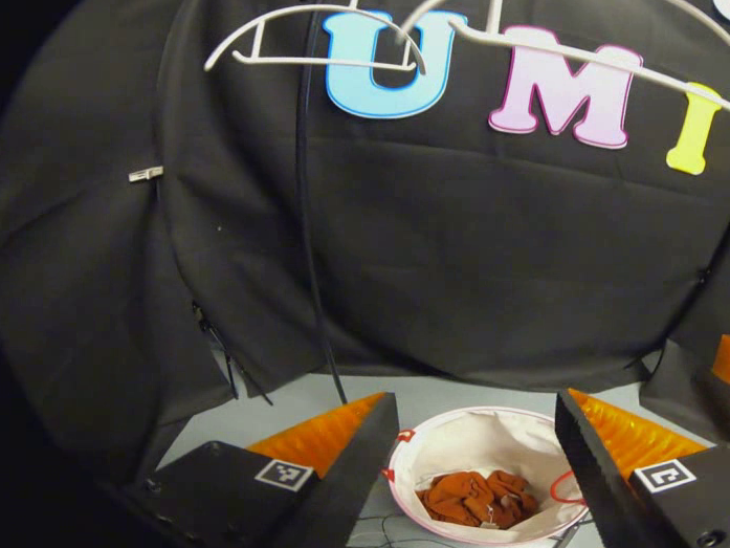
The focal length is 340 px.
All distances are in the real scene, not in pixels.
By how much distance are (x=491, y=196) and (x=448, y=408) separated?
0.876 meters

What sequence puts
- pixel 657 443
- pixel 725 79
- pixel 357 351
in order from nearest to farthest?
pixel 657 443, pixel 725 79, pixel 357 351

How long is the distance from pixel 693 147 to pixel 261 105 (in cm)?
115.8

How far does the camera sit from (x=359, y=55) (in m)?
0.611

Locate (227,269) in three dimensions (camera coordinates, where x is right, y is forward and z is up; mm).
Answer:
(-452, 1024, 5)

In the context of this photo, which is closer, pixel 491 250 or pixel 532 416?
pixel 532 416

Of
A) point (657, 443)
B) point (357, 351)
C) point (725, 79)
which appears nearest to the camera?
point (657, 443)

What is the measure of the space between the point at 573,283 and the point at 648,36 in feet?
2.735

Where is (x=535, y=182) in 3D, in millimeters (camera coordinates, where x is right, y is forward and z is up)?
(397, 691, 248)

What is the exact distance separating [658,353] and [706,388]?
0.310m

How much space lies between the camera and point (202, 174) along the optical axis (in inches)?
33.53

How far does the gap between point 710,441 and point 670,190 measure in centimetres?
126.0

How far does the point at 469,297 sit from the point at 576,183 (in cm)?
46.5

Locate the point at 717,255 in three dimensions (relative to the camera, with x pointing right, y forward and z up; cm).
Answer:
(117.2, 65.8, 4.1)

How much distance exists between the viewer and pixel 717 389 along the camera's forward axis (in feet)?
2.176

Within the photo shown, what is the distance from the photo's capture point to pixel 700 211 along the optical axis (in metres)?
0.589

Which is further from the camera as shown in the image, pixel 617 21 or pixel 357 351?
pixel 357 351

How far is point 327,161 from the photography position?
784mm

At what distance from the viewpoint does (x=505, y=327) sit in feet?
3.170

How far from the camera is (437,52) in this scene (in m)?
0.578

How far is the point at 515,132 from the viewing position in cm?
63.8

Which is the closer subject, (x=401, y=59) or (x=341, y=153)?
(x=401, y=59)

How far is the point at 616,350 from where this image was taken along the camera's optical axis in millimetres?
966
